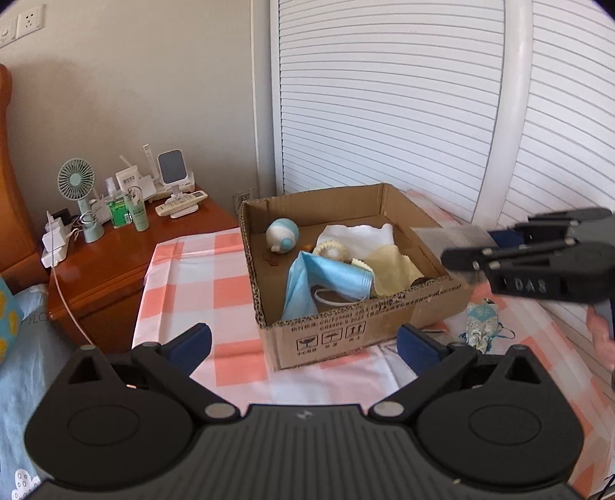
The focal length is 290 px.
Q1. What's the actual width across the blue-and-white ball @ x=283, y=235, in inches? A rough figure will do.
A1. Best guess: 2 inches.

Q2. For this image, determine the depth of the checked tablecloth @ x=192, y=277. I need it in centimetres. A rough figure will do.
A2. The depth is 39 centimetres.

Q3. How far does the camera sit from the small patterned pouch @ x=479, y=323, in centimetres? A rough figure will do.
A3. Around 28 centimetres.

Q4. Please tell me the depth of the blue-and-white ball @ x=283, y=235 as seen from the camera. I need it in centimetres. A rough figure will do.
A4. The camera is 38 centimetres from the blue-and-white ball @ x=283, y=235.

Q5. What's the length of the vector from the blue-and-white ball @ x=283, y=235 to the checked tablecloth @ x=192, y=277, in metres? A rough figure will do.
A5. That's roughly 0.14 metres.

